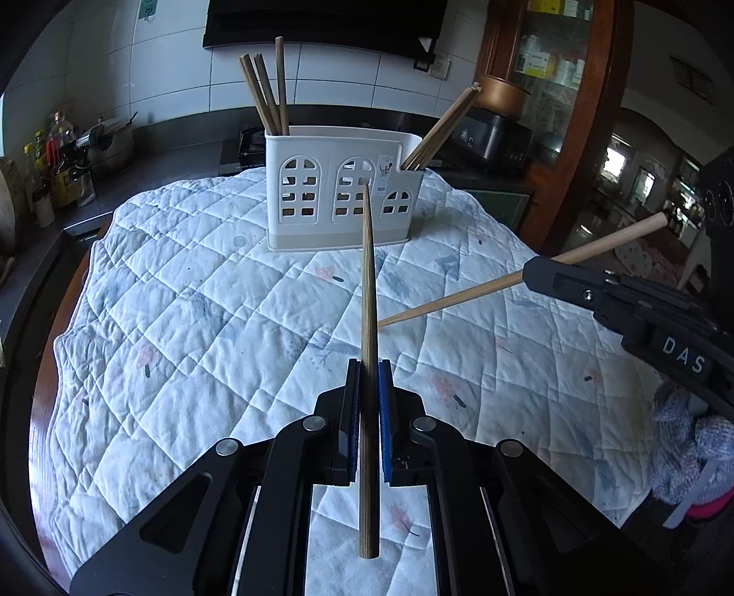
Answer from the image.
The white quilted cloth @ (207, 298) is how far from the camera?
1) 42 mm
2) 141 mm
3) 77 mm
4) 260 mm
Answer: 4)
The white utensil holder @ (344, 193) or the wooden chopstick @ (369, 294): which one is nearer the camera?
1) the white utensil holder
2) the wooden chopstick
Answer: 2)
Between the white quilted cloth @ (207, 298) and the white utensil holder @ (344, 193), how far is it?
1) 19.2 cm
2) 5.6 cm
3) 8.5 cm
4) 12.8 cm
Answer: 1)
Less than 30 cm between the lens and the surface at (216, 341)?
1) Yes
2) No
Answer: 1)
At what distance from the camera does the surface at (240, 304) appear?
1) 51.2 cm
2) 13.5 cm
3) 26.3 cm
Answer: 3)
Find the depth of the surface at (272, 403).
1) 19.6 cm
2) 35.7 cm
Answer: 1)
